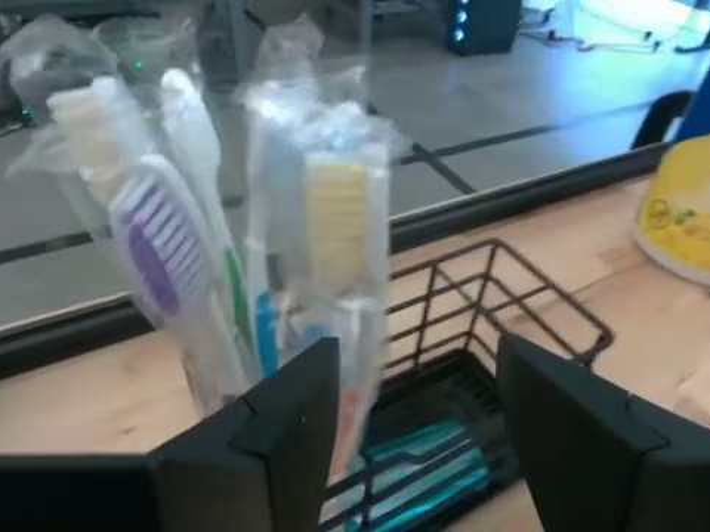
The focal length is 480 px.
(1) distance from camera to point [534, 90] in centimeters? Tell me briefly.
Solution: Around 310.4 cm.
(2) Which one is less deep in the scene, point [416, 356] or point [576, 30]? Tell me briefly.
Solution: Point [416, 356], it seems.
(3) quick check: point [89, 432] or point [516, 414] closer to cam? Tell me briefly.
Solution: Point [516, 414], I think.
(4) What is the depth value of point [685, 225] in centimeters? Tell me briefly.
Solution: 34.4 cm or so.
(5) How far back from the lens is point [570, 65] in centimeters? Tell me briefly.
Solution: Looks like 351.1 cm.
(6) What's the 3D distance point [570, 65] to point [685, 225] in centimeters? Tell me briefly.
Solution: Close to 375.3 cm.
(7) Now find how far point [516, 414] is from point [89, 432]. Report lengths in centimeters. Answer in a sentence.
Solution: It comes to 24.5 cm.
